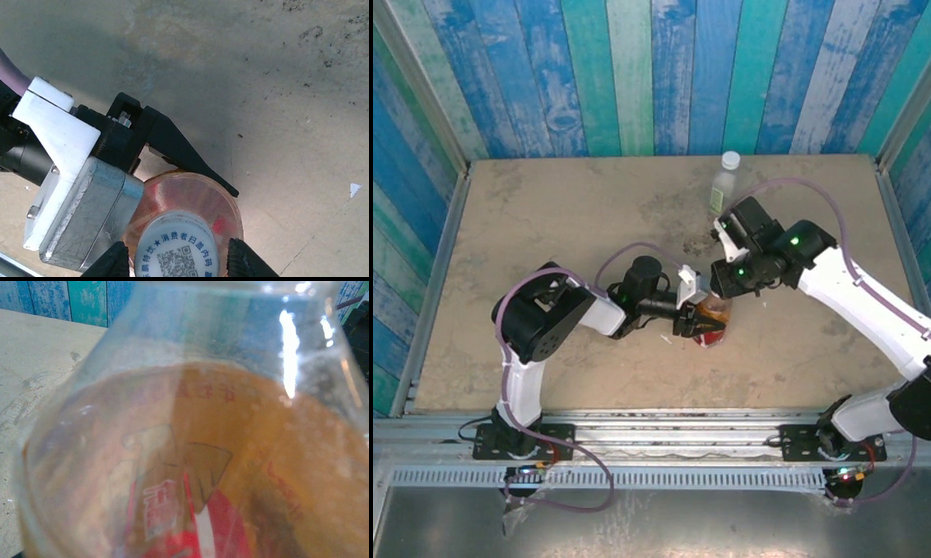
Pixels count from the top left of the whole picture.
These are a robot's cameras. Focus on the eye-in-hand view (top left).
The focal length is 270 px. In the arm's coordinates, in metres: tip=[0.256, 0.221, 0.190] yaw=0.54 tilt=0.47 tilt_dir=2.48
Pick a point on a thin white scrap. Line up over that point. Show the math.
Thin white scrap: pixel (355, 188)
Going straight down, the gripper lands at: (179, 254)
Gap right in the picture ≈ 0.134 m
Gap up in the picture ≈ 0.000 m
Picture right, in the arm's axes = (cos(yaw), sin(yaw)) = (cos(0.54), sin(0.54)) = (0.858, 0.514)
Picture up, in the arm's axes = (-sin(yaw), cos(yaw)) = (-0.514, 0.858)
Move = gap right · picture right + gap up · picture up = 0.134 · (0.858, 0.514) + 0.000 · (-0.514, 0.858) = (0.115, 0.069) m
Goal = tip + move = (0.256, 0.221) + (0.115, 0.069) = (0.371, 0.290) m
Distance to move = √(0.115² + 0.069²) = 0.134 m
Lined up before the move (within 0.02 m)? 0.134 ≥ 0.02, so no
